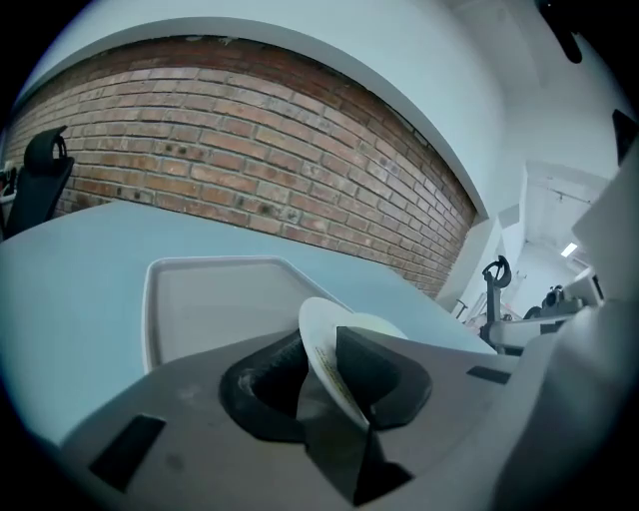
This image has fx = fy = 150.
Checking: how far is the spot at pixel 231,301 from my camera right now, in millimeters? I'd estimate 156 mm.
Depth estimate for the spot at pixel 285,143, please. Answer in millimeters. Somewhere near 436 mm.
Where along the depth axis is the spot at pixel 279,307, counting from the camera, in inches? Close to 7.0 in.
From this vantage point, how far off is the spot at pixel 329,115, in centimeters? The depth is 43.5 cm.
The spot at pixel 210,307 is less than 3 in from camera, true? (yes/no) no
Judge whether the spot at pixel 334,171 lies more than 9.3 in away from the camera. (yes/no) yes
